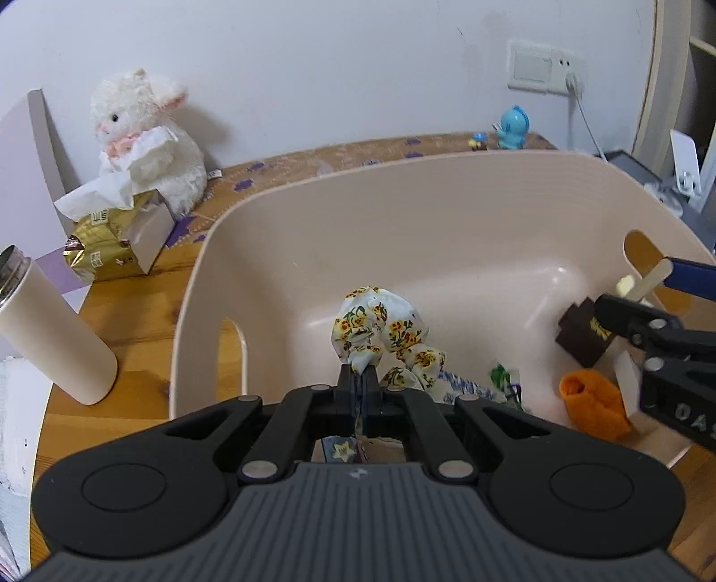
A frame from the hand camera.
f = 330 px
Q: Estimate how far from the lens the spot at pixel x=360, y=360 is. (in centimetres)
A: 14.6 centimetres.
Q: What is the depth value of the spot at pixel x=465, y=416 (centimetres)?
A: 8.5 centimetres.
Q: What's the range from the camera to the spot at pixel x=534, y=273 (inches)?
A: 10.7 inches.
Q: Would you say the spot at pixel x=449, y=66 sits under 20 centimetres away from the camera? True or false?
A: False.
